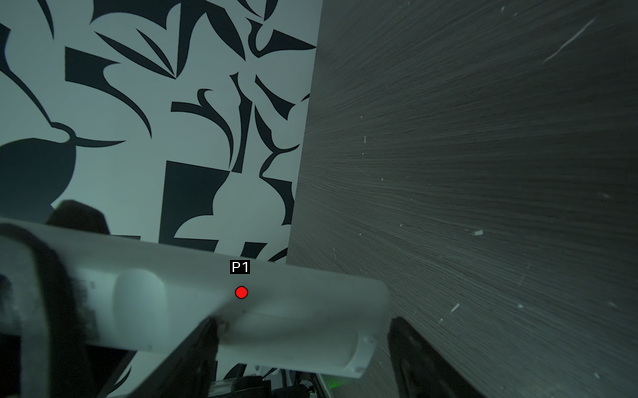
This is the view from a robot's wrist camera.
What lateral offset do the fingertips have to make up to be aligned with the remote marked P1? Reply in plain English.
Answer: The horizontal offset in the image from the tool tip to the remote marked P1 is 0.024 m to the left.
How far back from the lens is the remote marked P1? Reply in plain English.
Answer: The remote marked P1 lies at roughly 0.091 m from the camera.
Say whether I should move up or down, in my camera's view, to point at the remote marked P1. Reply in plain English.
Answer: In the camera picture, the jaws need to travel toward the remote marked P1 by going up.
